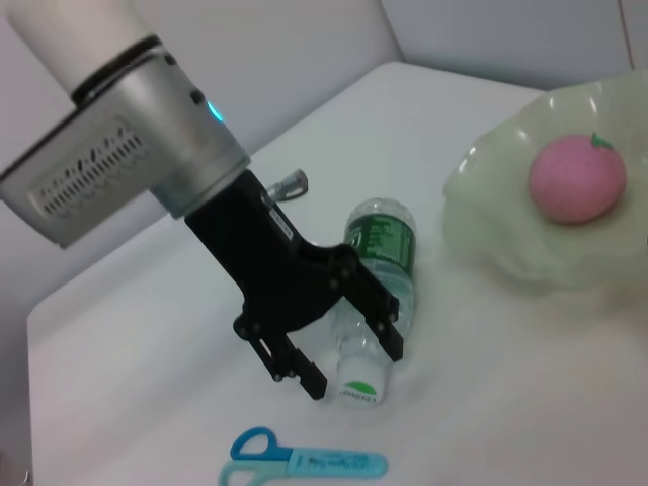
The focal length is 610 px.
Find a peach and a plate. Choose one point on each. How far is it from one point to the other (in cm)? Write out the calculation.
Peach: pixel (576, 176), depth ≈ 42.3 cm
Plate: pixel (486, 223), depth ≈ 46.3 cm
Difference in the image plane ≈ 6.0 cm
Depth difference = 46.3 - 42.3 = 4.0 cm
Total distance = sqrt(difference in the image plane^2 + depth difference^2) = sqrt(6.0^2 + 4.0^2) = 7.2 cm
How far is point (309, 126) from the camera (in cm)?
82.9
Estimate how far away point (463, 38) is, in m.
0.718
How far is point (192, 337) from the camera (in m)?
0.574
